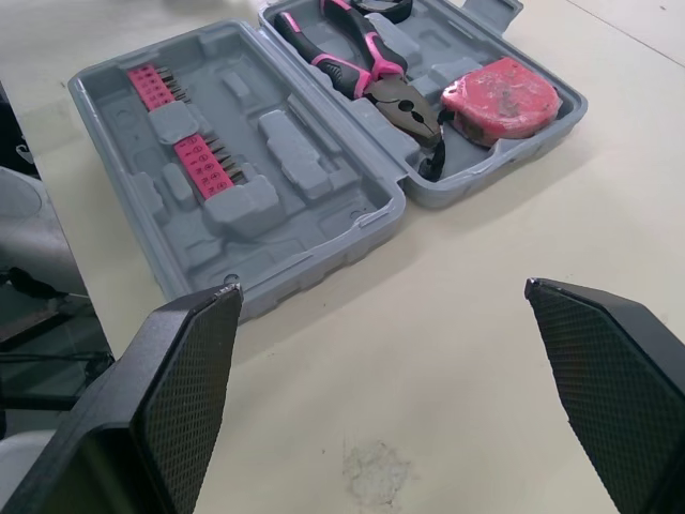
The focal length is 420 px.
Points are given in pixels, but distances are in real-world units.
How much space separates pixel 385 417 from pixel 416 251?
82mm

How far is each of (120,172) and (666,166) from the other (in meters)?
0.305

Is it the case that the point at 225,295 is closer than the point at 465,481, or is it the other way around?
the point at 225,295

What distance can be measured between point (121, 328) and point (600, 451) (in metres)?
0.186

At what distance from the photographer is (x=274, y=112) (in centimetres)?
24.3

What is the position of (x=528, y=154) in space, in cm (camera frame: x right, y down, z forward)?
(10.0, -5.6, 23.2)

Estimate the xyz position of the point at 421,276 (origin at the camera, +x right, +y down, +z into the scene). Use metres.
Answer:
(0.036, 0.010, 0.203)

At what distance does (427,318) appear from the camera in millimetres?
191

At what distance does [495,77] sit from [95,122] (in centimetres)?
23.3

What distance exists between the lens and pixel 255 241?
20.5cm

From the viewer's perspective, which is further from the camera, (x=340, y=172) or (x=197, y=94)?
(x=197, y=94)

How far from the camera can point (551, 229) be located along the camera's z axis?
218mm

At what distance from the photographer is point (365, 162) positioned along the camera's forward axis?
221mm

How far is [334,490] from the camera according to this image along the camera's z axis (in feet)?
0.509

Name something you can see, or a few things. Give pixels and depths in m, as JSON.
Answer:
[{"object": "tool case", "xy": [322, 205], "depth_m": 0.217}, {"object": "pink tape measure", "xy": [503, 95], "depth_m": 0.242}]

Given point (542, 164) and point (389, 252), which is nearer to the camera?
point (389, 252)

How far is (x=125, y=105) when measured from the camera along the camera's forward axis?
10.17 inches

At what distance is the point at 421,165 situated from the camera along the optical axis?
0.224 metres
